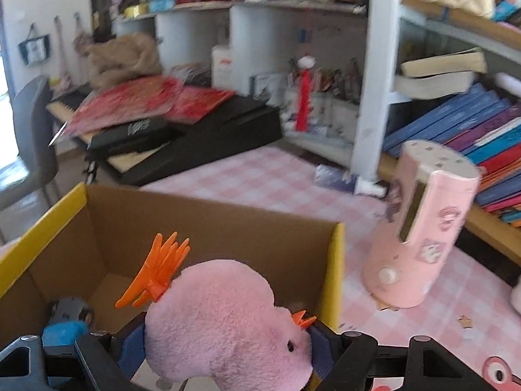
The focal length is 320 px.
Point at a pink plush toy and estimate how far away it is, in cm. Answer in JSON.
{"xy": [224, 330], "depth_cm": 10.4}
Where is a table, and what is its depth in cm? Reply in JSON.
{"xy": [269, 181], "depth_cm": 50.6}
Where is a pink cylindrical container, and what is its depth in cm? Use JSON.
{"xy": [423, 232], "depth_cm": 24.0}
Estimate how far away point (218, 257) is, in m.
0.275
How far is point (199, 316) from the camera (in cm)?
10.7
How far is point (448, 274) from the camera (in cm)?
33.5
